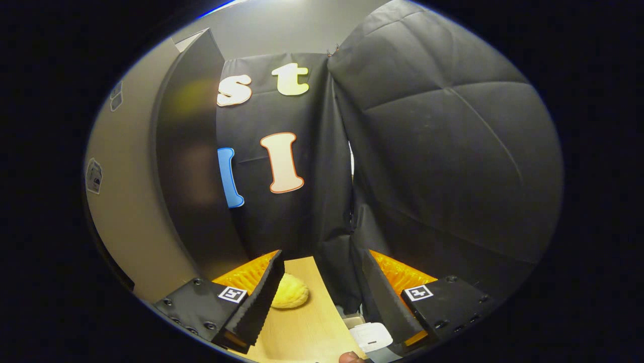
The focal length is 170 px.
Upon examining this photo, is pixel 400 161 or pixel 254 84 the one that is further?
pixel 254 84

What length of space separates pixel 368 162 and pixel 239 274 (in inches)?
23.19

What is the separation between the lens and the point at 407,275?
8.7cm

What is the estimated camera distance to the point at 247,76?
0.573 metres

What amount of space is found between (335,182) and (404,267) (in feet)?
2.261

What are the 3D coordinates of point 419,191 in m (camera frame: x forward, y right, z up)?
(0.359, 0.246, -0.019)

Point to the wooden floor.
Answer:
(307,333)

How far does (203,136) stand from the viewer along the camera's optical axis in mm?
329

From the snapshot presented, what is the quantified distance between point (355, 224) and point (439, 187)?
0.574 m

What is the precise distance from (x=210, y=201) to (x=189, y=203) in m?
0.105

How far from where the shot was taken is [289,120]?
2.216ft

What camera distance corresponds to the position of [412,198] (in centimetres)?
39.1

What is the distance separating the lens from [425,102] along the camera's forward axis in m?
0.254

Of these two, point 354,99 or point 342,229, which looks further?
point 342,229

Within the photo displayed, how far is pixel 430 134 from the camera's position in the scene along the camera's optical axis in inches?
10.85

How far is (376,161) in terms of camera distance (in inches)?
21.24

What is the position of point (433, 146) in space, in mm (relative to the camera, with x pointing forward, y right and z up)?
(277, 237, 93)

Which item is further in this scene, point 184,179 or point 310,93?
point 310,93
